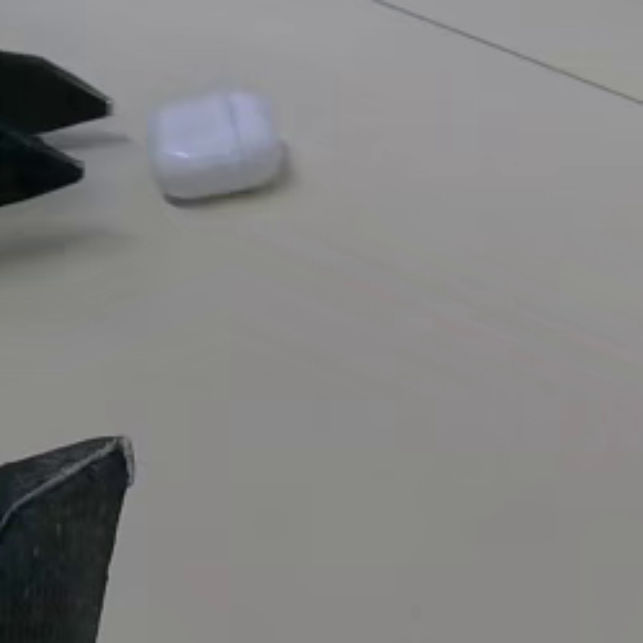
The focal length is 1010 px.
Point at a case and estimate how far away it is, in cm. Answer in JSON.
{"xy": [215, 145], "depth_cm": 34.4}
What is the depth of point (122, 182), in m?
0.356
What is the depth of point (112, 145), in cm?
37.9
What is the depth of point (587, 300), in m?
0.274
